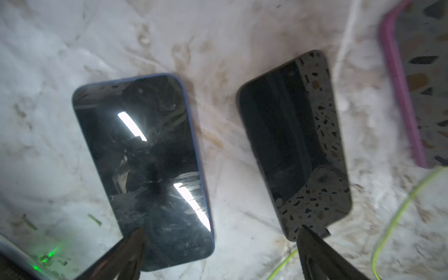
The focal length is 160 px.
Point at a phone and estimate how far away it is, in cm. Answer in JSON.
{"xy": [287, 106], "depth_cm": 11.7}
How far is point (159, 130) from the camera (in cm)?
10.8
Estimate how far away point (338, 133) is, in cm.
12.9
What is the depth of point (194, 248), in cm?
13.7
